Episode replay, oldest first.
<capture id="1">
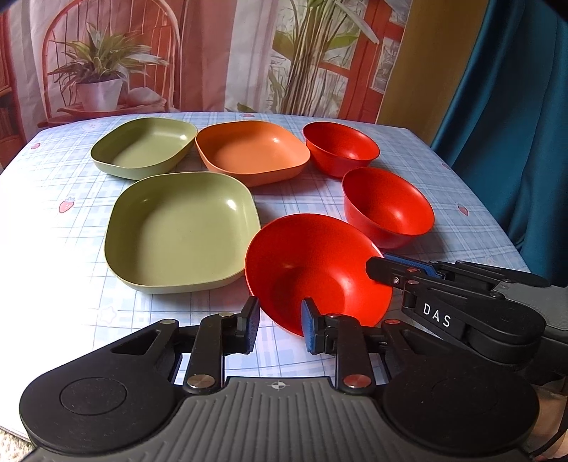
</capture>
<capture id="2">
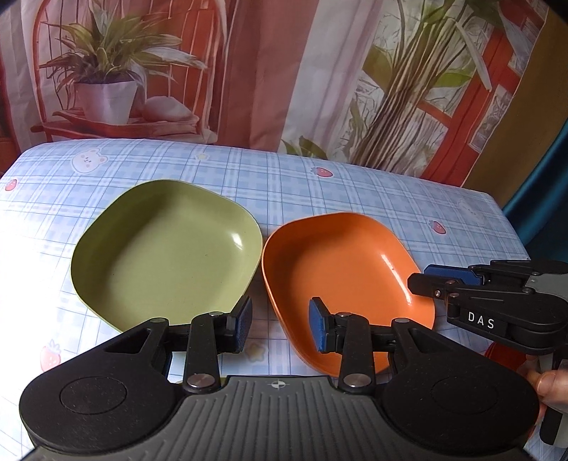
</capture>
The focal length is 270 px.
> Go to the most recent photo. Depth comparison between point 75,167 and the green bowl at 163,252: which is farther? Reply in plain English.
When point 75,167 and the green bowl at 163,252 are compared by camera distance, the farther is point 75,167.
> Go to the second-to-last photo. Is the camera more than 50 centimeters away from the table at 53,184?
no
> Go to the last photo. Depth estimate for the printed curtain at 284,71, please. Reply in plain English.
From the lens, the printed curtain at 284,71 is about 34.7 centimeters away.
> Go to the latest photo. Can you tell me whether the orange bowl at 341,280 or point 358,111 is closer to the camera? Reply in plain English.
Of the orange bowl at 341,280 and point 358,111, the lower depth value goes to the orange bowl at 341,280.
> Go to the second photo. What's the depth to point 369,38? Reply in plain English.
The camera is separated from point 369,38 by 28.9 centimeters.
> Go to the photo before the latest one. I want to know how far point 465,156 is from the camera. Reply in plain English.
In camera coordinates, point 465,156 has a depth of 52.6 centimeters.
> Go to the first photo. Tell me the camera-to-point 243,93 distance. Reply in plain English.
The camera is separated from point 243,93 by 56.3 centimeters.
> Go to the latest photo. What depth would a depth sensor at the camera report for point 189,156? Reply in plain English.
The range from the camera to point 189,156 is 31.9 centimeters.
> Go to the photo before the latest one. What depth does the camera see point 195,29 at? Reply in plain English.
Relative to the camera, point 195,29 sits at a depth of 42.0 centimeters.
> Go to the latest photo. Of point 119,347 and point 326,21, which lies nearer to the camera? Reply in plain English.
When point 119,347 and point 326,21 are compared by distance to the camera, the closer is point 119,347.
